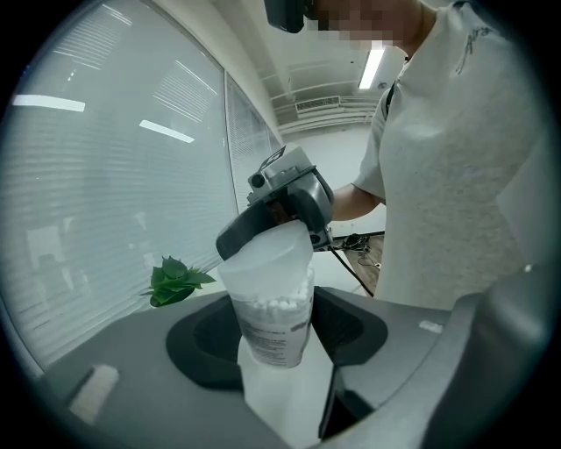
What depth would a depth sensor at the camera report for the small green plant, in centimetres? Answer in JSON. Answer: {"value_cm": 20.2}
If you measured straight from the spot at pixel [244, 183] to the spot at pixel [183, 143] with a ruler, what would you get, in centimetres? Answer in JSON. Answer: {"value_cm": 54.5}
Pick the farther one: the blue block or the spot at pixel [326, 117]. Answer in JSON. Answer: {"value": null}
Kindly provide the distance between the spot at pixel [215, 171] and the spot at pixel [167, 145]. Measure in centimetres. Answer in JSON. Answer: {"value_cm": 29.9}
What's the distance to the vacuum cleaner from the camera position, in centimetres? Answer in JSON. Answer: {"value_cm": null}
